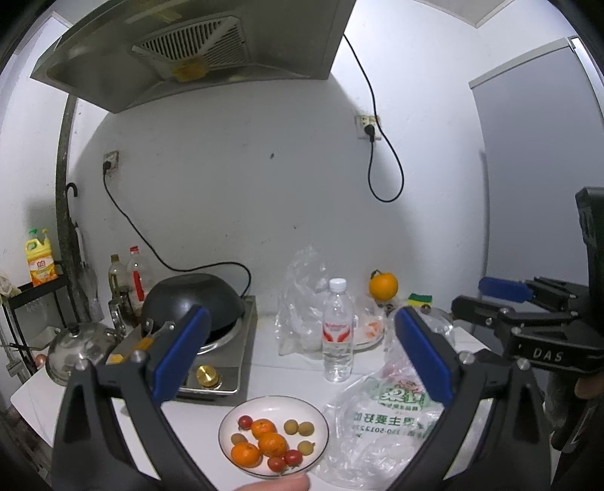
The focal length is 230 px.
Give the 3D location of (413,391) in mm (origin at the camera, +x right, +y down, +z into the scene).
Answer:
(226, 295, 352)

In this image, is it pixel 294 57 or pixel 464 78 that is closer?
pixel 294 57

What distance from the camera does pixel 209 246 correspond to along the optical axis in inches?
29.27

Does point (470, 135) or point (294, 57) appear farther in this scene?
point (470, 135)

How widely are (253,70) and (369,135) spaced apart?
0.463 meters

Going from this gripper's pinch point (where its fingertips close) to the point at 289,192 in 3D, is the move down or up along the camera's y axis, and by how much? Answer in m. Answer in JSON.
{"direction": "up", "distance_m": 0.200}

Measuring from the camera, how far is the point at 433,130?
0.721 meters

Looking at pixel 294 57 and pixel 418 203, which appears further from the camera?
pixel 418 203

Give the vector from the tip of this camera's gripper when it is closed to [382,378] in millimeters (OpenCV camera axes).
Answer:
(164, 236, 257)

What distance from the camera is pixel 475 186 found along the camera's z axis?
2.501 ft

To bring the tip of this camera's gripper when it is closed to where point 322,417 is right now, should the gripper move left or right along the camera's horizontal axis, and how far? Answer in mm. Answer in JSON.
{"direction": "right", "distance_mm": 37}

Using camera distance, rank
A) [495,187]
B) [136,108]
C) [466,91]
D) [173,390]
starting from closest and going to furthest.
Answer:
[173,390]
[495,187]
[136,108]
[466,91]

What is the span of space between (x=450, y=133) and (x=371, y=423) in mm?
1007

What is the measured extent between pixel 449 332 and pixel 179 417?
56.4cm

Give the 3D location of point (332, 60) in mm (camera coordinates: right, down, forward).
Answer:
(97, -567, 547)

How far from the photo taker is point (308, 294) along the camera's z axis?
500 millimetres

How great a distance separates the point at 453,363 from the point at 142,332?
2.097ft

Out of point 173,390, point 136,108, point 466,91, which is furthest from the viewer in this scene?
point 466,91

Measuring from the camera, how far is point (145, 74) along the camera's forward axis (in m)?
0.498

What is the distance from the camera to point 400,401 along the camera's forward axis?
34.3cm

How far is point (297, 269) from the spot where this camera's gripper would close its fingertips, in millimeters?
455

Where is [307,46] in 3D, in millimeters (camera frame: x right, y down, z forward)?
(20, -562, 481)

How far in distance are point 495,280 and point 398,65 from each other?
93.8 cm

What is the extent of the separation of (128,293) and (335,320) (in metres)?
0.705

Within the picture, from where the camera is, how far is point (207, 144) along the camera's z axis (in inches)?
27.22

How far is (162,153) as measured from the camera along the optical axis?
0.682 m

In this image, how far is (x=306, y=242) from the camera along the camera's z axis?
2.490ft
